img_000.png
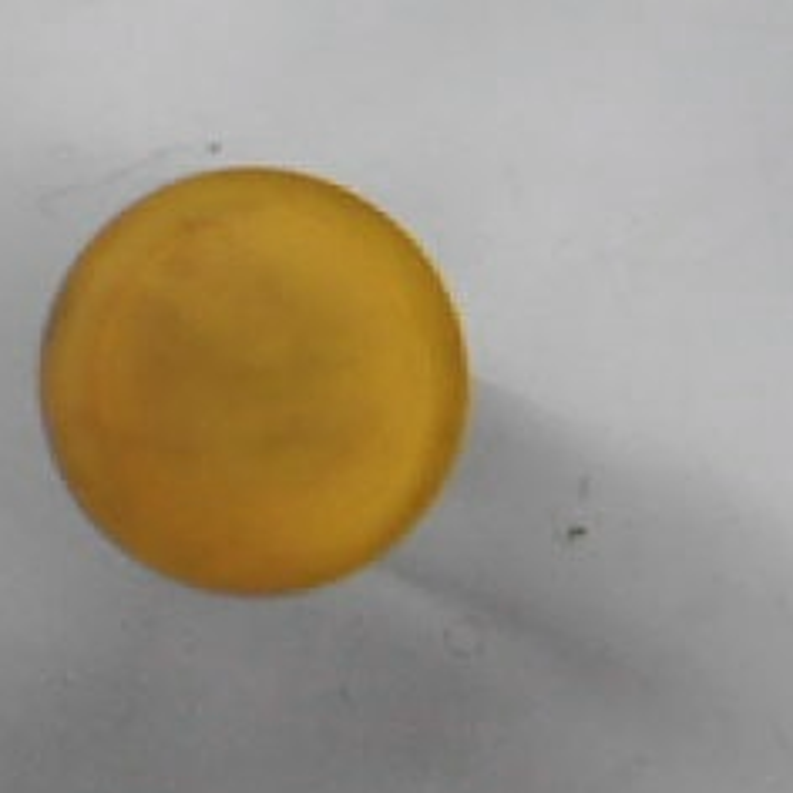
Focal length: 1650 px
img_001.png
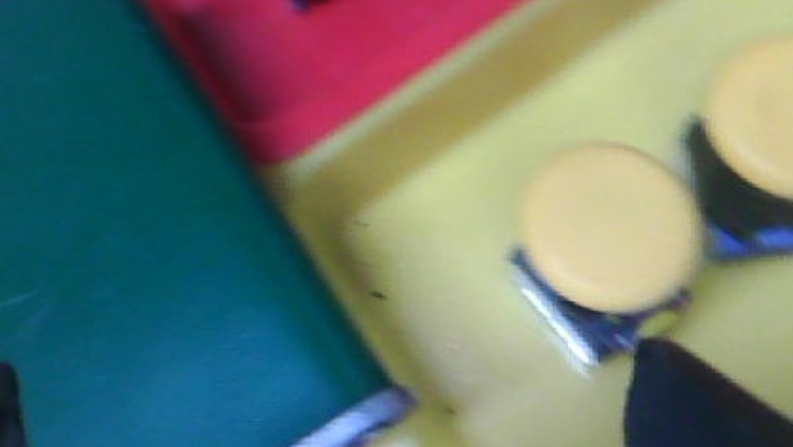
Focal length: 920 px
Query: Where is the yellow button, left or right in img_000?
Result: Left
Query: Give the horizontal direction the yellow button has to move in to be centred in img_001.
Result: Left
